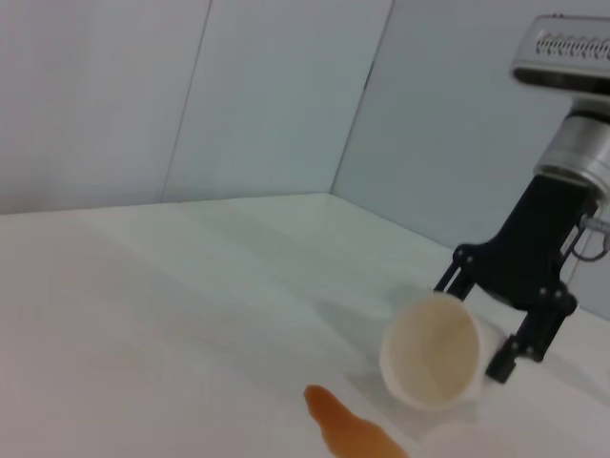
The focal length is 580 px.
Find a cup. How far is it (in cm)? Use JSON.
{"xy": [439, 348], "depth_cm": 40.3}
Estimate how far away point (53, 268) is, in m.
0.419
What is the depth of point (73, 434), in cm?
27.8
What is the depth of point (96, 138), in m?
0.540
